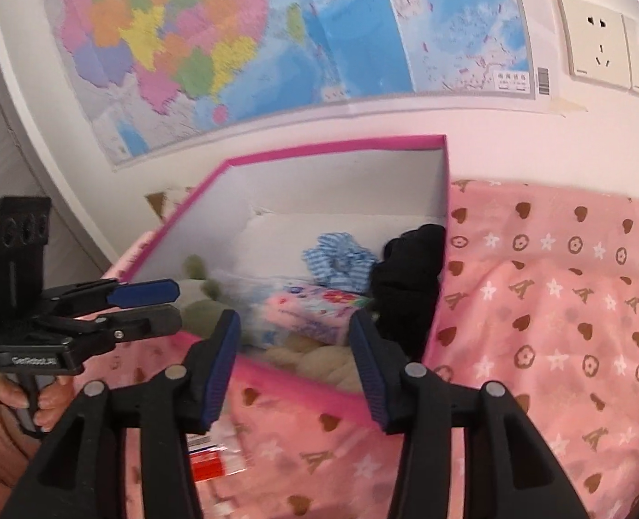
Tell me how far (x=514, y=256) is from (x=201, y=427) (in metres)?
0.312

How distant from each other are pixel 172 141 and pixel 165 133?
2.1cm

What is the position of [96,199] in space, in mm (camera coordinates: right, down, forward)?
(-892, -236, 866)

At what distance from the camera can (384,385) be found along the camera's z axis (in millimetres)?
76

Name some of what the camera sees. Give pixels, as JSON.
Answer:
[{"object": "blanket", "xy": [559, 325]}]

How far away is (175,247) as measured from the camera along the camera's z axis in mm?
307

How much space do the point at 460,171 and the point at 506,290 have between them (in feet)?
0.463

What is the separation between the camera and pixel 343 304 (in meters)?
0.219

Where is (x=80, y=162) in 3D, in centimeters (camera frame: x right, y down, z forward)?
(-85.7, -34.6, 71.2)

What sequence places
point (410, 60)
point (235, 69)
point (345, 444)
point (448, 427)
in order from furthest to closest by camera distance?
1. point (235, 69)
2. point (410, 60)
3. point (345, 444)
4. point (448, 427)

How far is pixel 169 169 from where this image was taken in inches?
20.13

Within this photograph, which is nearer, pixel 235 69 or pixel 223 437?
pixel 223 437

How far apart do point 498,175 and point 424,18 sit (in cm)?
18.4

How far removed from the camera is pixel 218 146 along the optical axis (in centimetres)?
40.9

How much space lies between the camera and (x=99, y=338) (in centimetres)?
11.4

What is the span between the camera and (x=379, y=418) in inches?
2.90

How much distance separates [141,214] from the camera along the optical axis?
2.430 feet

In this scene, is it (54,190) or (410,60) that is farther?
(54,190)
